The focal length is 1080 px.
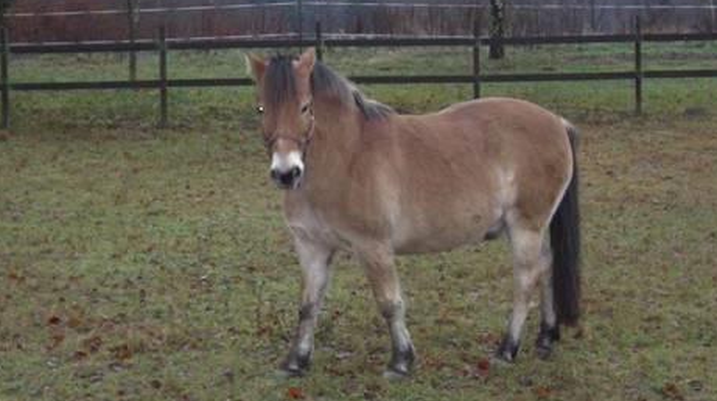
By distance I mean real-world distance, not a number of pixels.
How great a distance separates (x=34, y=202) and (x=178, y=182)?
1.89 meters

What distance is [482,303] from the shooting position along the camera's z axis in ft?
24.9

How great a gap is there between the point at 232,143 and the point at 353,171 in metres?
10.6

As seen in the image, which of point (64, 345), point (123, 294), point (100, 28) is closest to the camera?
point (64, 345)

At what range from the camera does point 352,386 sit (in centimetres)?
588

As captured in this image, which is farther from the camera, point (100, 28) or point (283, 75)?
point (100, 28)

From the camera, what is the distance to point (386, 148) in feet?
19.6

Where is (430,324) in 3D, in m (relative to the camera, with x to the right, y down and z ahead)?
(0.47, 0.81, 7.09)

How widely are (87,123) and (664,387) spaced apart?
1393cm

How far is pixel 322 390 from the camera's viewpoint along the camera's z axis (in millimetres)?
5798

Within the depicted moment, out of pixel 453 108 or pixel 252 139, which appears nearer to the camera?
pixel 453 108

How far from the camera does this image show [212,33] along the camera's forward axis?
31.1 meters

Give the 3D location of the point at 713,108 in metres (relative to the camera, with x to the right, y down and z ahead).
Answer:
(6.09, -1.59, 18.47)

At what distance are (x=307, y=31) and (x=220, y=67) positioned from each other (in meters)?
9.71

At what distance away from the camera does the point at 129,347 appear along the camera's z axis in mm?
6575

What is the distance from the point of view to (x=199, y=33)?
31.3 m

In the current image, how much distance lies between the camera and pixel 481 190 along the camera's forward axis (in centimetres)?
610

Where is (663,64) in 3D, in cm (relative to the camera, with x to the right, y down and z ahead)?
(680, -304, 2400)

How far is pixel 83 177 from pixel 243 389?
8.20m

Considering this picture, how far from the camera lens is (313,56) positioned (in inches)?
228

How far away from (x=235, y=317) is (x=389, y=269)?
70.2 inches

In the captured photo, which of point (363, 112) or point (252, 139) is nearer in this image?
point (363, 112)

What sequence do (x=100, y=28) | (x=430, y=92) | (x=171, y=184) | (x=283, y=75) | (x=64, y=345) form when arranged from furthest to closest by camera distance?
(x=100, y=28), (x=430, y=92), (x=171, y=184), (x=64, y=345), (x=283, y=75)
